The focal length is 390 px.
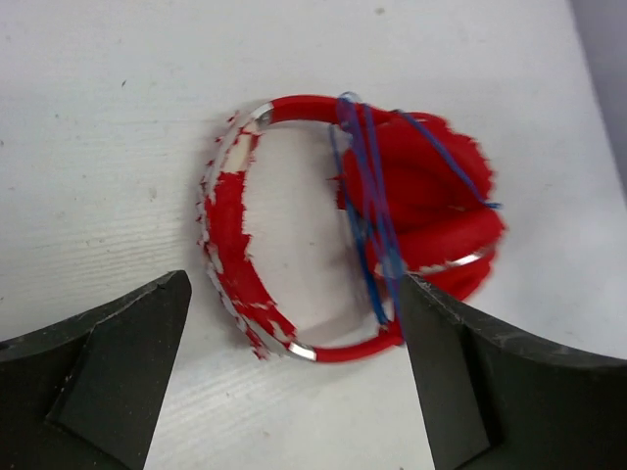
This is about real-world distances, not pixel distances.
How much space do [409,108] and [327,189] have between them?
120mm

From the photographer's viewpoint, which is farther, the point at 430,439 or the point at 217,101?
the point at 217,101

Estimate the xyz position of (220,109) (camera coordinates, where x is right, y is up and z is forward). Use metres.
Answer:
(-0.053, 0.081, 0.239)

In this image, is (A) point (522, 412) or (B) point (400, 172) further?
(B) point (400, 172)

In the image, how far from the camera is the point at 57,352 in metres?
0.074

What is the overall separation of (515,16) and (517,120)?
0.459ft

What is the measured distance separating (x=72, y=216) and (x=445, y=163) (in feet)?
0.668

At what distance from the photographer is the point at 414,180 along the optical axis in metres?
0.238

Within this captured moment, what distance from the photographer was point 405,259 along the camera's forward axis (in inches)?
8.79

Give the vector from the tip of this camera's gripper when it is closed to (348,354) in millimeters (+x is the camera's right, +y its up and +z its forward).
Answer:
(30, -50, 72)

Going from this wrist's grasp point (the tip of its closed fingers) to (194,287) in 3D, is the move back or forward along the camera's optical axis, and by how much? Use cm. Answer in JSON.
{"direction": "forward", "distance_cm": 6.5}

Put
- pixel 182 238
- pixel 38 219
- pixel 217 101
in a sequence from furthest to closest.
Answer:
pixel 217 101 → pixel 182 238 → pixel 38 219

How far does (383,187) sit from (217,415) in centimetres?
16.3

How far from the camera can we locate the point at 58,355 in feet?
0.243

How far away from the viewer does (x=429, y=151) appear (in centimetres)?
22.6

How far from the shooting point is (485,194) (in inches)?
9.05

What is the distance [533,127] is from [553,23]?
0.182 meters

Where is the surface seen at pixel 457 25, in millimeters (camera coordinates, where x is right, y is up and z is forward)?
(152, 214, 383)

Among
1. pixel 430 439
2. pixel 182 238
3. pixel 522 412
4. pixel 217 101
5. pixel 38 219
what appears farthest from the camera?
pixel 217 101

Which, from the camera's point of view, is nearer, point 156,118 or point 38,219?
point 38,219

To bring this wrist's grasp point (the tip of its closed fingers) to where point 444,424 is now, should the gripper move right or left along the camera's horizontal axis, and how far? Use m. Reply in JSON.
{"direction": "right", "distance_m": 0.042}

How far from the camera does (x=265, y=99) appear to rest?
25.6cm

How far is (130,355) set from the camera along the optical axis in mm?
103

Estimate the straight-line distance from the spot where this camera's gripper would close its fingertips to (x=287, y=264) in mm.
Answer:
97

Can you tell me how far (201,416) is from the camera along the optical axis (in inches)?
8.10

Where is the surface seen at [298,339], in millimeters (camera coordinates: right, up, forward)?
(-5, -63, 242)

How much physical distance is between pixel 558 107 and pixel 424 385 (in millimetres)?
492
